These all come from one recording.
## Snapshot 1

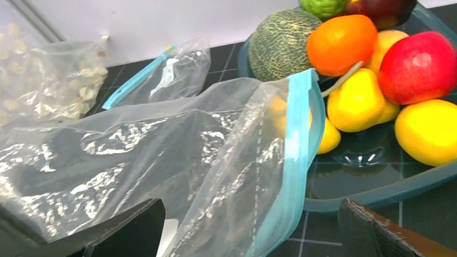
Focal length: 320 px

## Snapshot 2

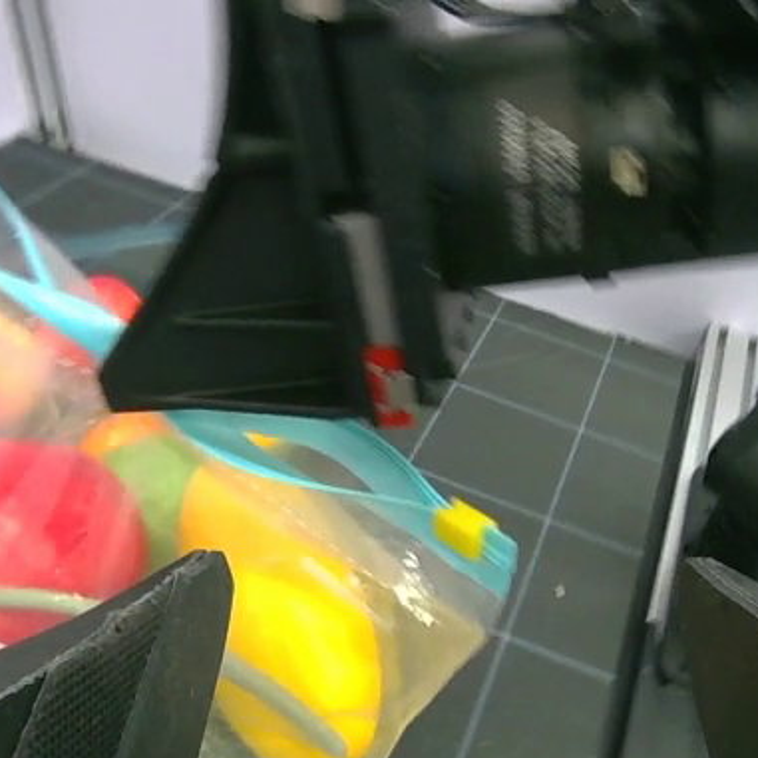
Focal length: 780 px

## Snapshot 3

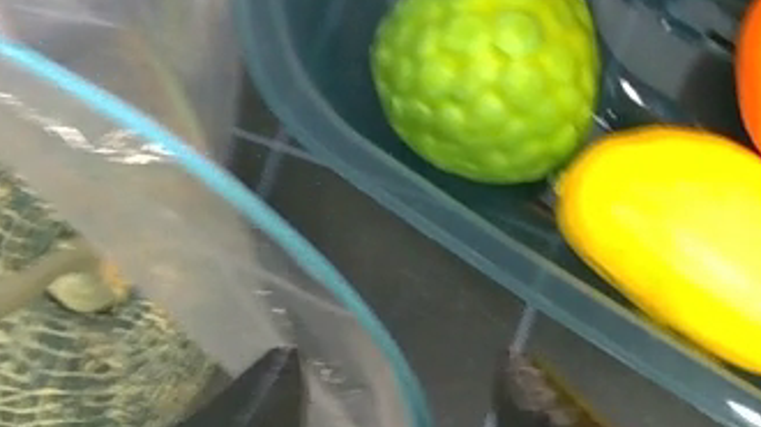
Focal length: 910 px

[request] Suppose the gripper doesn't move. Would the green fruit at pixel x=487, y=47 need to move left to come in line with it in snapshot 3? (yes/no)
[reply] Yes.
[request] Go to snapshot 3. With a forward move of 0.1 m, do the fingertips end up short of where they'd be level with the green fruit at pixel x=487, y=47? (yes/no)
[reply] Yes.
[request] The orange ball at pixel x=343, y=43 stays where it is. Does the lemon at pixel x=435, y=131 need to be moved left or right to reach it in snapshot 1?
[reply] left
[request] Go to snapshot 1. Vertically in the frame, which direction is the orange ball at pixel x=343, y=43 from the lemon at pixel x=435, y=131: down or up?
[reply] up
